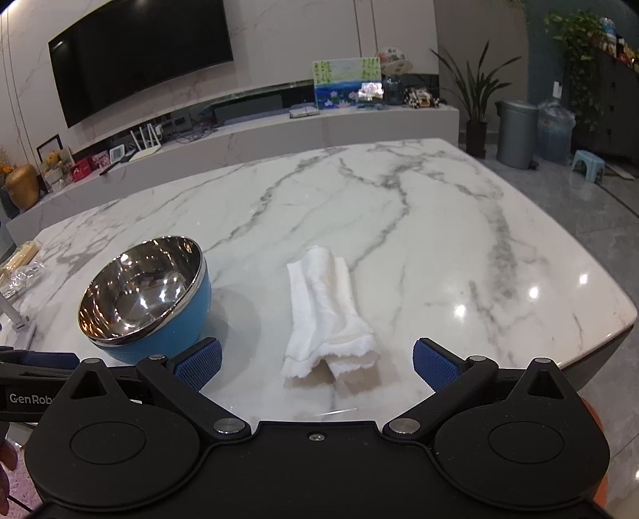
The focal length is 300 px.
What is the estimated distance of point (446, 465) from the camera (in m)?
0.042

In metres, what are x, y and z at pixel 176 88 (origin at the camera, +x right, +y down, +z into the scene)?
(-0.795, -1.019, 1.317)

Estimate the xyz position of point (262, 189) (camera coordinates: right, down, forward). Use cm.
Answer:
(-9.0, -13.0, 47.1)

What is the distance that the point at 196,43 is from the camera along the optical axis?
111.7 centimetres

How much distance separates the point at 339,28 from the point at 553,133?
1458 mm

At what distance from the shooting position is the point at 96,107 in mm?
1203

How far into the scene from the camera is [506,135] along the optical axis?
132.3 centimetres

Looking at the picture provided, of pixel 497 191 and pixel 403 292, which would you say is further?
pixel 497 191

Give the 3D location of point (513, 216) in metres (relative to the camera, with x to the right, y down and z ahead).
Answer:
(0.260, -0.071, 0.333)

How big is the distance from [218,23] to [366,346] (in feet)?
5.423

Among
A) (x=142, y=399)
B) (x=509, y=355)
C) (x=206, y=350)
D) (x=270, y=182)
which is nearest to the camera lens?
(x=142, y=399)

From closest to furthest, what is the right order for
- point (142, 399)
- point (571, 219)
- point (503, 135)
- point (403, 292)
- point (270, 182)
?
point (142, 399)
point (403, 292)
point (270, 182)
point (571, 219)
point (503, 135)

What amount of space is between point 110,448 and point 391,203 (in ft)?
1.297

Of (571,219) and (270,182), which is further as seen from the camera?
(571,219)

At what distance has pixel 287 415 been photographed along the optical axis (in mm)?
187

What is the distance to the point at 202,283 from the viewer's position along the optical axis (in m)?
0.209

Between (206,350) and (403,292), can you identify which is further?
(403,292)

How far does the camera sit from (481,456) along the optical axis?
42 millimetres

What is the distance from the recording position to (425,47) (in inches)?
50.64

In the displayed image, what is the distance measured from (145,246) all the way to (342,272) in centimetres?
19.1

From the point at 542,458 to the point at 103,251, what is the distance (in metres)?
0.546

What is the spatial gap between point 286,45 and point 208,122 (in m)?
0.638

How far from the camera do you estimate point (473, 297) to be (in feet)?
0.800
